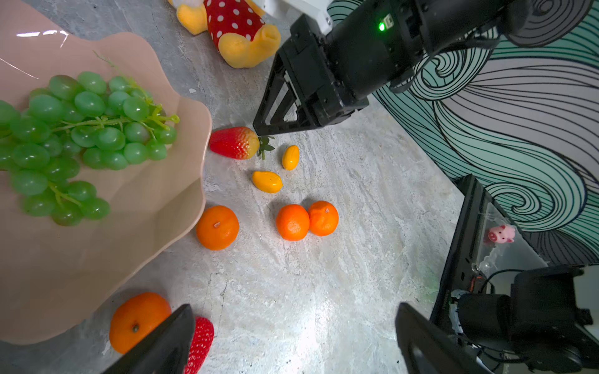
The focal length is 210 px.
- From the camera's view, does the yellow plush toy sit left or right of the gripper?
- Left
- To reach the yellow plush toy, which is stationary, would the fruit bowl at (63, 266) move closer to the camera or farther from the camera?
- Farther
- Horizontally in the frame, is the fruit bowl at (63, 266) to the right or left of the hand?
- Left
